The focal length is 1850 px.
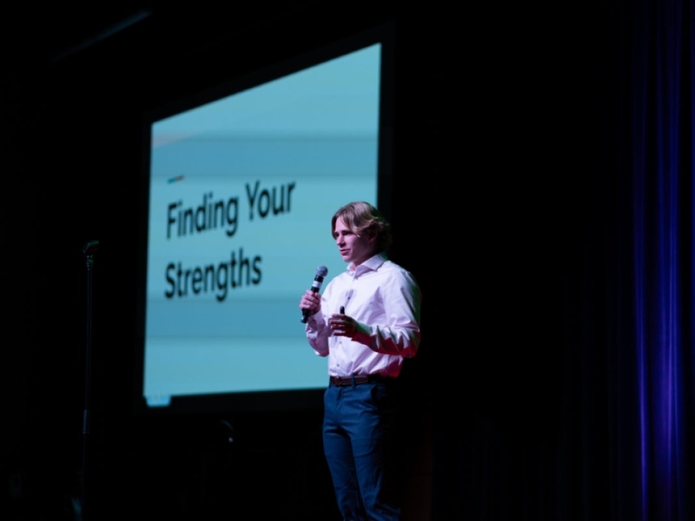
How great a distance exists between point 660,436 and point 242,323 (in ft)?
13.1

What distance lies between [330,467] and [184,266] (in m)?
4.60

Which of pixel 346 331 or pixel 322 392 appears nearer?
pixel 346 331

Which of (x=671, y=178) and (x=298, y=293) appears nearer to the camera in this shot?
(x=671, y=178)

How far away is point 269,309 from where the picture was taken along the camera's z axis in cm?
937

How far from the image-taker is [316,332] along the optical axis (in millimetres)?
6379

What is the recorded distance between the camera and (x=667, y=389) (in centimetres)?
602

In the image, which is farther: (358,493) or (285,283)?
(285,283)

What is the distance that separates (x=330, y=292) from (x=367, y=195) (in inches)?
77.9

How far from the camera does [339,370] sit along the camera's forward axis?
20.0 feet

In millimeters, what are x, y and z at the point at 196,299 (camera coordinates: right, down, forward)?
(-842, 220, 10280)

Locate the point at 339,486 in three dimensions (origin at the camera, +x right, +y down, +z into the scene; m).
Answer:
(-0.03, 0.73, 5.96)

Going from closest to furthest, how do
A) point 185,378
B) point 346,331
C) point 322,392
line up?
point 346,331
point 322,392
point 185,378

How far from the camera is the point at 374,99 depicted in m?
8.48

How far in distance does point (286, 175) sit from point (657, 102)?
340 cm

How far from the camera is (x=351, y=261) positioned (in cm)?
630

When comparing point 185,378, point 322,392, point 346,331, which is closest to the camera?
point 346,331

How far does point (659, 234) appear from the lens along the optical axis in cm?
617

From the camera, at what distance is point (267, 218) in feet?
31.2

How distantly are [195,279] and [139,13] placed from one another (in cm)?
204

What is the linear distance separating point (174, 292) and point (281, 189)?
1.44 m

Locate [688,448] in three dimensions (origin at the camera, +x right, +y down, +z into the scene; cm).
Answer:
(108, 59, 582)

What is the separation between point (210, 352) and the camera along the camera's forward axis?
32.7 feet
